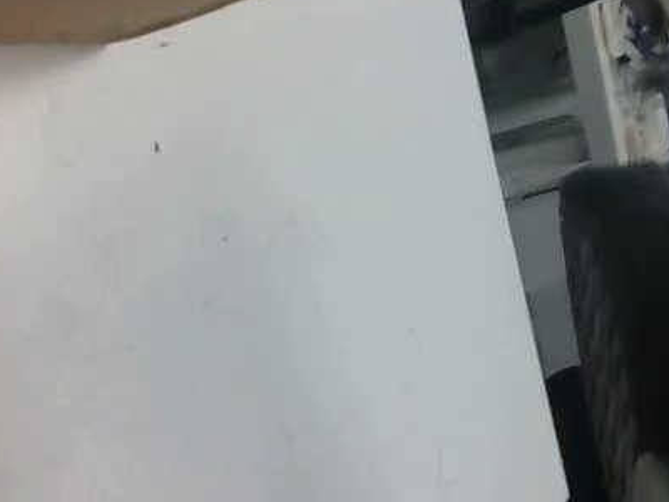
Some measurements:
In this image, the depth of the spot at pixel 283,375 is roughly eighteen inches.
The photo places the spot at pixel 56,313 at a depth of thirteen inches.
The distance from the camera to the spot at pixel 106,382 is fourteen inches.
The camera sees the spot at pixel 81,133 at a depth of fourteen inches.
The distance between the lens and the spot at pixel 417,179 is twenty-four inches.
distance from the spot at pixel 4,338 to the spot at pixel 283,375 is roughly six inches
